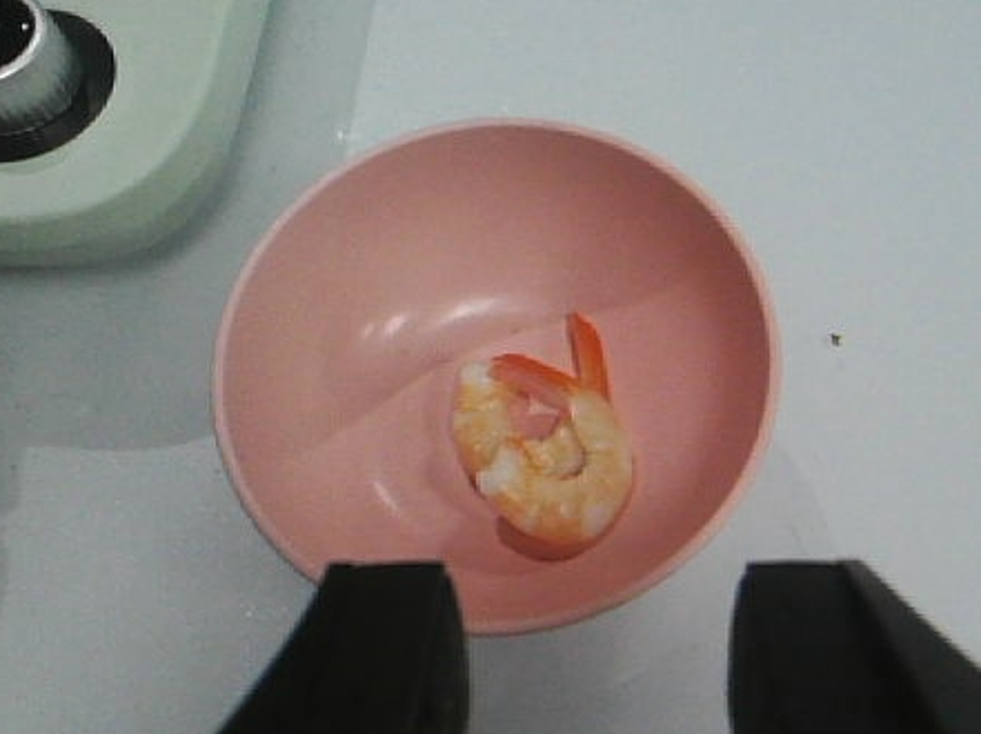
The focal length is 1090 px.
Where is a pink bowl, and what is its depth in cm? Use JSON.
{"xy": [312, 321], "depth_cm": 29.3}
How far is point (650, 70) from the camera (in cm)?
37.4
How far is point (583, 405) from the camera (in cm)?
30.4
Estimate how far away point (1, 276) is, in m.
0.343
